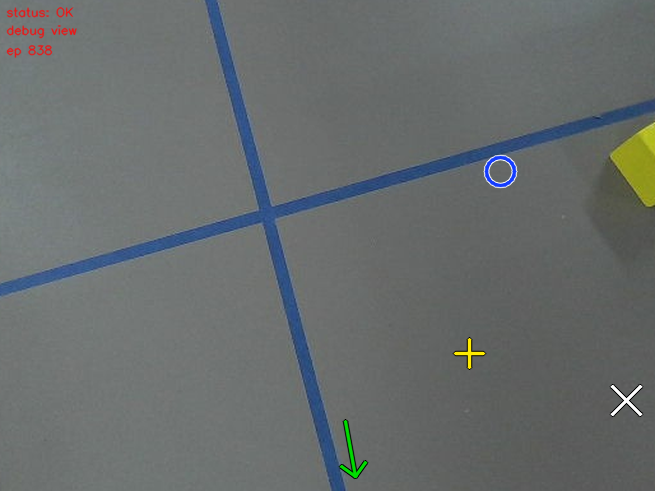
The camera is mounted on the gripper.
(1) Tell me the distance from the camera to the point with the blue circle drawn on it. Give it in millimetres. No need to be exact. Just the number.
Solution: 459
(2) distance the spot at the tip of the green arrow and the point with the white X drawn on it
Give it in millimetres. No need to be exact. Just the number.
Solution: 201
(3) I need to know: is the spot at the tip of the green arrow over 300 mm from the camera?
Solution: yes
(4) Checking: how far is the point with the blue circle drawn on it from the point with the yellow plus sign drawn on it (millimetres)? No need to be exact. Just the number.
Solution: 141
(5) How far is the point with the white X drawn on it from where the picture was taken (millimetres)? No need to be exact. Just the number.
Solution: 431
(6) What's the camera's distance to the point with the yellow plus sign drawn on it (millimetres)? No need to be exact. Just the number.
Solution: 441
